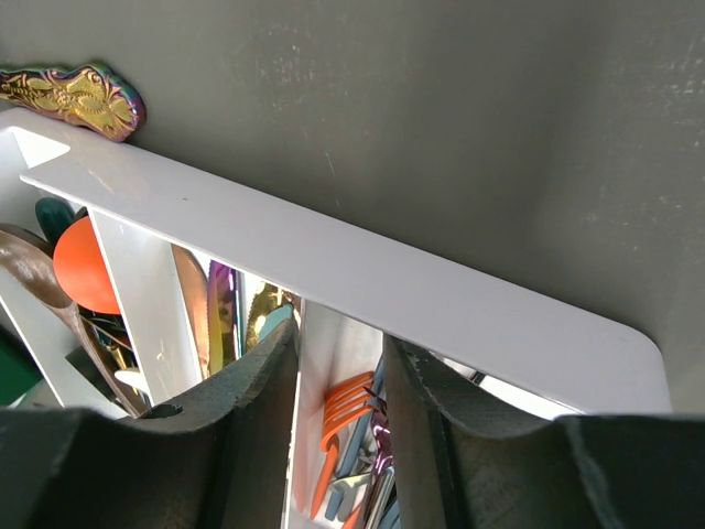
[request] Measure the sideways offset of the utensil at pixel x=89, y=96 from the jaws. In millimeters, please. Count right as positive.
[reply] -90
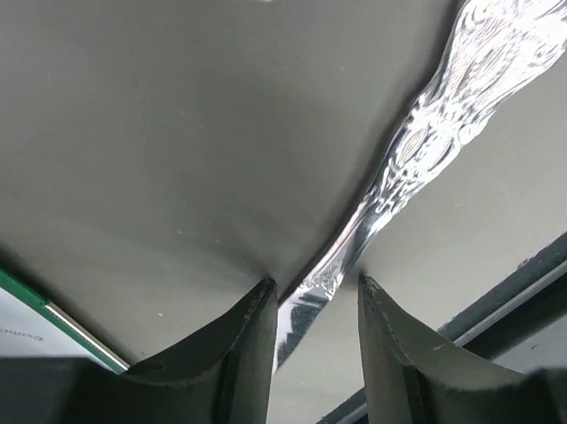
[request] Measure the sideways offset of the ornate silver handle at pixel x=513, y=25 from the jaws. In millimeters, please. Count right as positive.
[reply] +41
